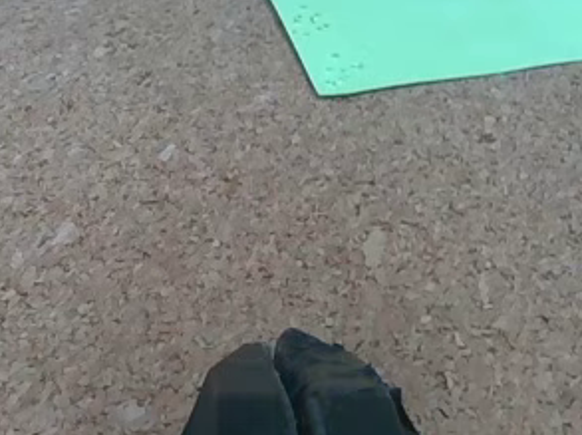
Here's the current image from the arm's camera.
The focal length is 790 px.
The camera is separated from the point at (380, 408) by 7.8 cm.
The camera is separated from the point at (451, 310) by 11.6 cm.
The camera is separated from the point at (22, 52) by 16.0 cm.
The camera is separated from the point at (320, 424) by 7.4 cm.
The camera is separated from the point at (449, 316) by 11.5 cm.
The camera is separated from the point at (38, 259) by 11.9 cm.
